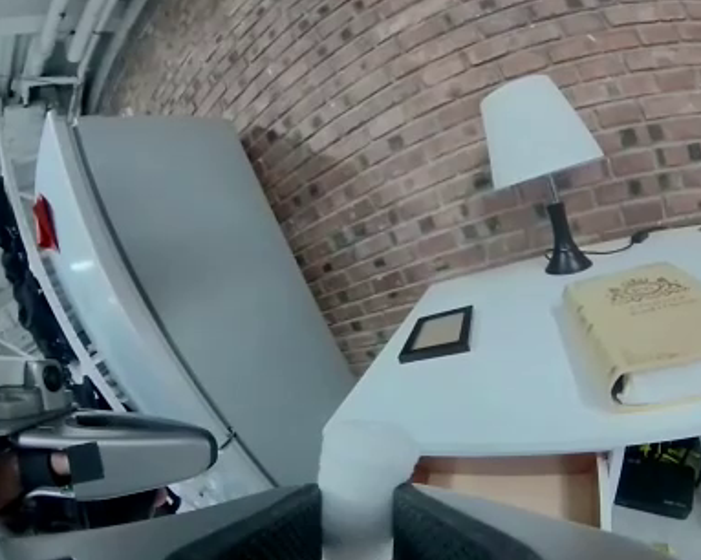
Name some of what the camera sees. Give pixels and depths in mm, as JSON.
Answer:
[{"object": "small white cylinder", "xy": [366, 460], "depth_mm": 83}, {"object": "table", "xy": [517, 381], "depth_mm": 258}, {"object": "open drawer", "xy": [517, 489], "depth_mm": 308}]

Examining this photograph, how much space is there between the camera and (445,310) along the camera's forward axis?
1.843ft

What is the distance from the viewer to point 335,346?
958 mm

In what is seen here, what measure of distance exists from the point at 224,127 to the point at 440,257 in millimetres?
793

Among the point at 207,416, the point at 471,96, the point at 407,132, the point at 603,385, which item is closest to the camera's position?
the point at 603,385

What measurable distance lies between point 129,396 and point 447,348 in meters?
0.987

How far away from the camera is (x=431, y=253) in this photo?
788 mm

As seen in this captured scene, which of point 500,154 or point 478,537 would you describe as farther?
point 500,154

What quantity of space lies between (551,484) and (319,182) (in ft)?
3.086

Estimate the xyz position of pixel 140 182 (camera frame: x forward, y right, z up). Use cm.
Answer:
(56.8, -48.0, 24.7)

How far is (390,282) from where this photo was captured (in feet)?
2.862

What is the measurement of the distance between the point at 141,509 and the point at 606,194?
0.930 m

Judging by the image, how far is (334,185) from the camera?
86.2 centimetres

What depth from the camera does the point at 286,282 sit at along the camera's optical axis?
0.865 m

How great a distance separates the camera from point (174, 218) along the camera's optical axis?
0.620 meters

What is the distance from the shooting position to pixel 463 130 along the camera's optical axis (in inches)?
25.77

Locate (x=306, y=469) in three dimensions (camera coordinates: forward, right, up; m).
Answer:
(0.662, -0.134, -0.530)

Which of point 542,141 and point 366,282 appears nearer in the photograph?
point 542,141
